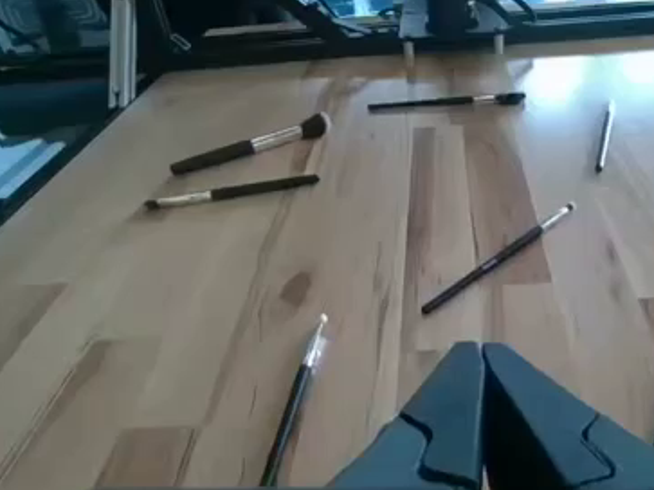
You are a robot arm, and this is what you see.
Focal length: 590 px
Guess how far point (346, 182) is from the lens.
[A] 26.8 centimeters
[B] 46.7 centimeters
B
Depth estimate for point (381, 424), please.
[A] 16.9 centimeters
[B] 27.1 centimeters
B
Compute the depth of point (535, 481) in camera coordinates.
[A] 9.8 centimeters
[B] 6.6 centimeters
[C] 4.5 centimeters
[D] 3.0 centimeters
B
Let me know the depth of point (222, 105).
[A] 120.6 centimeters
[B] 64.8 centimeters
B
I'd like to know the distance between point (18, 26) and point (339, 344).
[A] 71.3 centimeters
[B] 18.2 centimeters
[C] 28.6 centimeters
[D] 45.2 centimeters
A
Calculate the distance from point (346, 182) to point (649, 226).
[A] 22.6 centimeters
[B] 96.5 centimeters
[C] 46.7 centimeters
A
